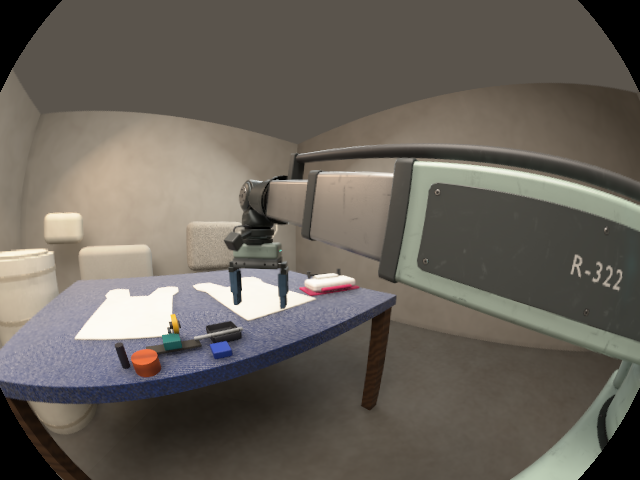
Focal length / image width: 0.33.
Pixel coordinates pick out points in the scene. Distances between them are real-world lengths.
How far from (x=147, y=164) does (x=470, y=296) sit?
302.3 centimetres

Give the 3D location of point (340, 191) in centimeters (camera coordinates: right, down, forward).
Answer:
(2.0, -4.7, 20.0)

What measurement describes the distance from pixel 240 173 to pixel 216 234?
1.128m

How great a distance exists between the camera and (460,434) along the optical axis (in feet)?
1.977

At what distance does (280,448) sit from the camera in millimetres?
670

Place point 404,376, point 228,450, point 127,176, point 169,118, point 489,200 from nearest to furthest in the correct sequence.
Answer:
1. point 489,200
2. point 228,450
3. point 404,376
4. point 127,176
5. point 169,118

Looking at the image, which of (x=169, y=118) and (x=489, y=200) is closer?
(x=489, y=200)

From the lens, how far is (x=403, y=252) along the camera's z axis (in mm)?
145

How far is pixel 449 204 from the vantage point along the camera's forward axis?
0.383 ft

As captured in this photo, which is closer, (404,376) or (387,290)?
(404,376)

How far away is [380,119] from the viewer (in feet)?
7.598

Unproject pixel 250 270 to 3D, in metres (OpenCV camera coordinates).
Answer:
(-0.541, 0.238, 1.583)

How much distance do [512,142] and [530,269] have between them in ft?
7.401

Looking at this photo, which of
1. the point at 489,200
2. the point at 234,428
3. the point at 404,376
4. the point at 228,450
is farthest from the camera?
the point at 404,376

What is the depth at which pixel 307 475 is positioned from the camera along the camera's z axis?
1.680 feet

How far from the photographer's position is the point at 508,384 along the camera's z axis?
0.823 m

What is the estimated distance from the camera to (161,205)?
2096mm

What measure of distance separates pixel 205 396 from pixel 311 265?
98.85 inches

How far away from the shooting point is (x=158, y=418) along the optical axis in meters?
0.641

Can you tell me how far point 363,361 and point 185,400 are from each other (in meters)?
1.360

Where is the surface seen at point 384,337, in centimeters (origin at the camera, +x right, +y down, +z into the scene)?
(32.0, 48.3, 94.4)

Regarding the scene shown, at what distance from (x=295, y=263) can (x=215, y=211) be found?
1.615 meters

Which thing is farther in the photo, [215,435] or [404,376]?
[404,376]
